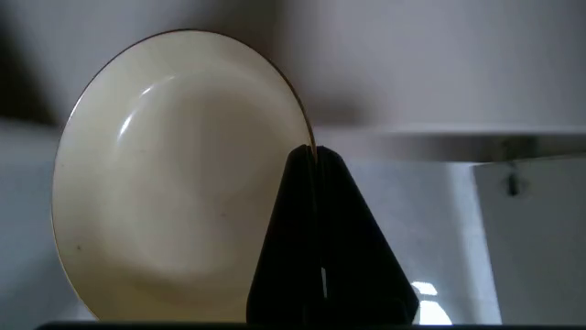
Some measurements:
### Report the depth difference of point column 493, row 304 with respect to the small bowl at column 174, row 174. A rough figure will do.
340 millimetres

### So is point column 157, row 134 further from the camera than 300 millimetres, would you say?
no

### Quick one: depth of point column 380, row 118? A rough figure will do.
177 millimetres

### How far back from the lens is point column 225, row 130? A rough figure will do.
171 millimetres

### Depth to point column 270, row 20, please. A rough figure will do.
192 millimetres

